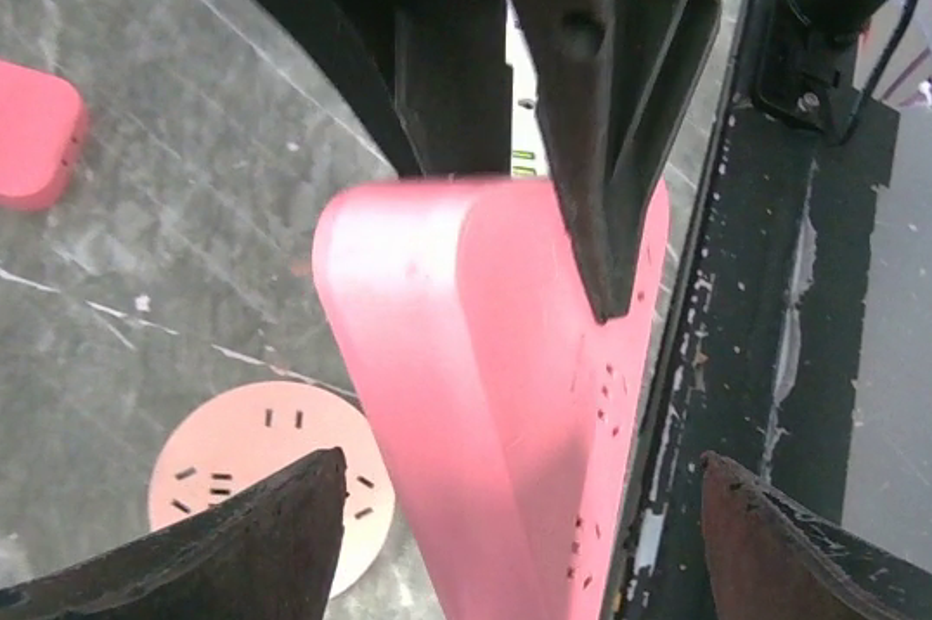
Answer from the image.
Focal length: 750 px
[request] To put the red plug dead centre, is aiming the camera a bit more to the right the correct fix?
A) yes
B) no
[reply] B)
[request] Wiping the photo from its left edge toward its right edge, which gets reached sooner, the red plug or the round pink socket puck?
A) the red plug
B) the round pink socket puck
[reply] A)
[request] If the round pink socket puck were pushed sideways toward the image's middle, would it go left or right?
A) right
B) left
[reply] A)
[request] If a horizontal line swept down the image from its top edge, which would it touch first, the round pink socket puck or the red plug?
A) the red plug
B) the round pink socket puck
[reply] A)
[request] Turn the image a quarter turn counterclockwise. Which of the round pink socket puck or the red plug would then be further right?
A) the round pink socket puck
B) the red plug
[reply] A)
